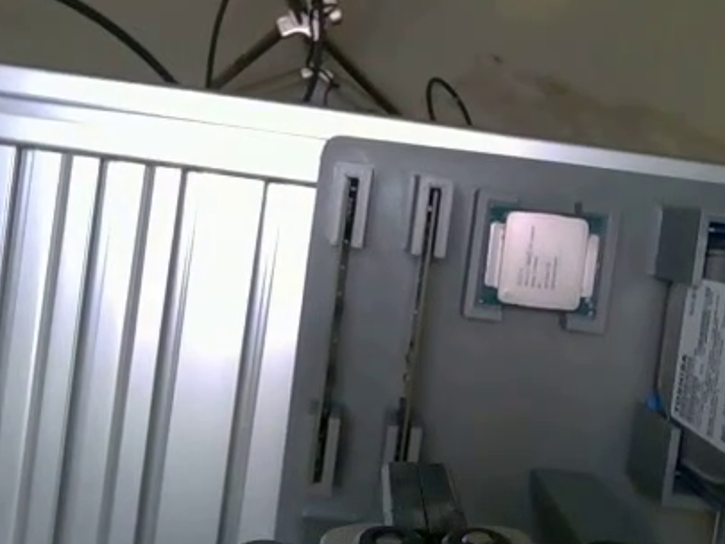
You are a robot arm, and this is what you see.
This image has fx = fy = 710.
**Depth reading at the point at <212, 373> (millimetres)? Tell me briefly.**
Around 343 millimeters.

**What's the distance to the grey tray at <539, 408> from the camera position (millimetres)? Tell me briefly.**
Close to 335 millimeters.

**Is it the point at <425, 494> or the ram at <414, 339> that's closer to the camera? Answer in a sentence.**
The point at <425, 494> is closer to the camera.

